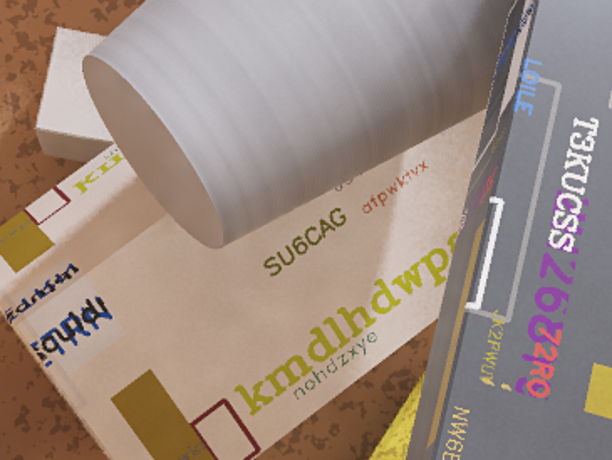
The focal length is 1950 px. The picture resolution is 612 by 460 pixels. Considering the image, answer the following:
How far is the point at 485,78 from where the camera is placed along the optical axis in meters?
0.449

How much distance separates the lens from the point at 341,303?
1.696ft

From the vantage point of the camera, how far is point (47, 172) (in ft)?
1.937

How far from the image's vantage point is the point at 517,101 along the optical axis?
0.393 m
